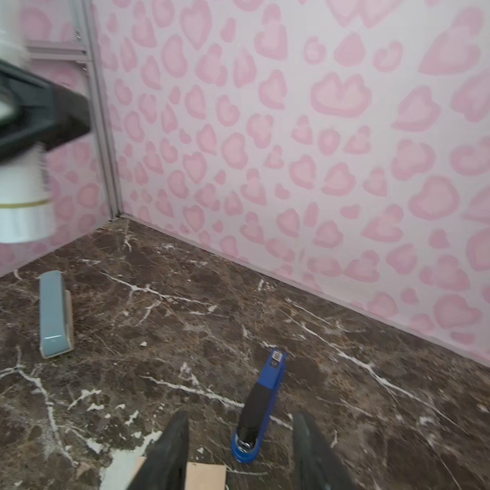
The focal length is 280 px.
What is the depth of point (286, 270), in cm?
67.0
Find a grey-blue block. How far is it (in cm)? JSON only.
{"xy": [56, 313], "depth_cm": 44.8}
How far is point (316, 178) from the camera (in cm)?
54.9
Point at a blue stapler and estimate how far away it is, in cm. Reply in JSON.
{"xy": [259, 407], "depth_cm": 34.8}
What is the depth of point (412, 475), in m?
0.35
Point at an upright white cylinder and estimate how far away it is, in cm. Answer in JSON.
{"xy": [16, 203], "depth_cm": 11.1}
